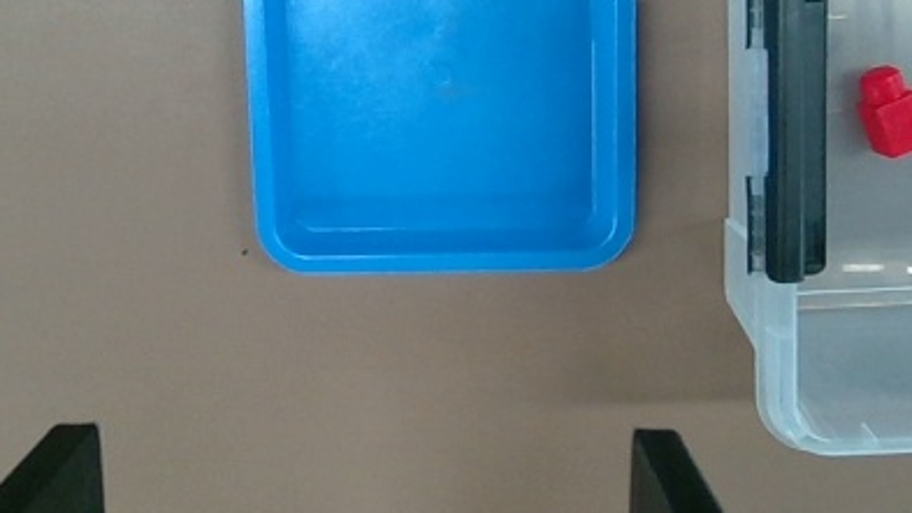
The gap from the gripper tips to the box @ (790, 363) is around 39 cm.
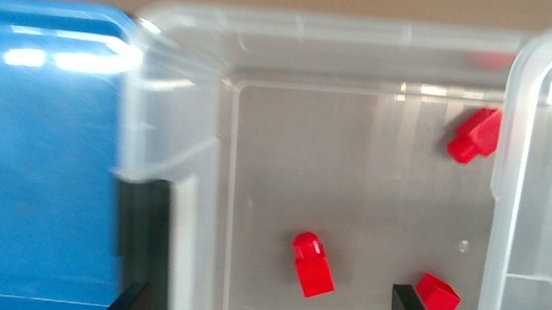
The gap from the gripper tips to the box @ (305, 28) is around 15 cm.
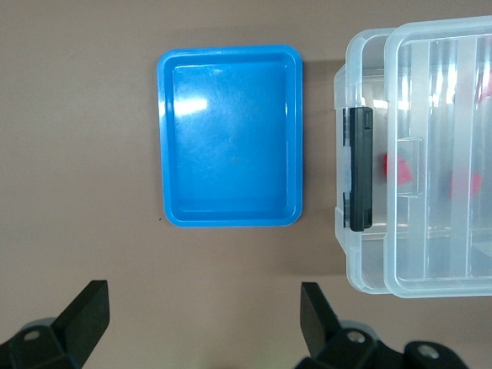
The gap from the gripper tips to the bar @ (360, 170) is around 37 cm.
